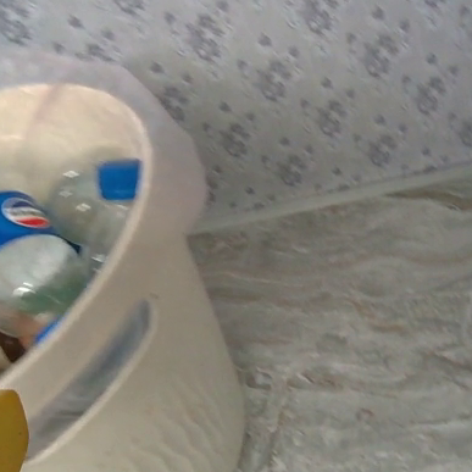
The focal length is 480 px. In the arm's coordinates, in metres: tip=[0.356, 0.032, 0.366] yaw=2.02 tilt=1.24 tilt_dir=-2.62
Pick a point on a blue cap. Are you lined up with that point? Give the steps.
Blue cap: at (118, 175)
Spot straight below the gripper: below the picture
Error right in the picture ≈ -0.091 m
Error up in the picture ≈ 0.171 m
Picture right, in the arm's axes = (cos(yaw), sin(yaw)) = (cos(2.02), sin(2.02)) = (-0.434, 0.901)
Picture up, in the arm's axes = (-sin(yaw), cos(yaw)) = (-0.901, -0.434)
Move = error right · picture right + error up · picture up = -0.091 · (-0.434, 0.901) + 0.171 · (-0.901, -0.434) = (-0.115, -0.156) m
Target = tip + move = (0.356, 0.032) + (-0.115, -0.156) = (0.241, -0.124) m
Length of the move = √((-0.115)² + (-0.156)²) = 0.194 m
Lined up (within 0.02 m)? 0.194 ≥ 0.02, so no
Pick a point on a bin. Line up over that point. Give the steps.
Bin: at (128, 390)
Spot straight below the gripper: below the picture
Error right in the picture ≈ -0.087 m
Error up in the picture ≈ 0.068 m
Picture right, in the arm's axes = (cos(yaw), sin(yaw)) = (cos(2.02), sin(2.02)) = (-0.434, 0.901)
Picture up, in the arm's axes = (-sin(yaw), cos(yaw)) = (-0.901, -0.434)
Move = error right · picture right + error up · picture up = -0.087 · (-0.434, 0.901) + 0.068 · (-0.901, -0.434) = (-0.024, -0.108) m
Target = tip + move = (0.356, 0.032) + (-0.024, -0.108) = (0.332, -0.076) m
Length of the move = √((-0.024)² + (-0.108)²) = 0.111 m
Lined up before moving (within 0.02 m)? 0.111 ≥ 0.02, so no
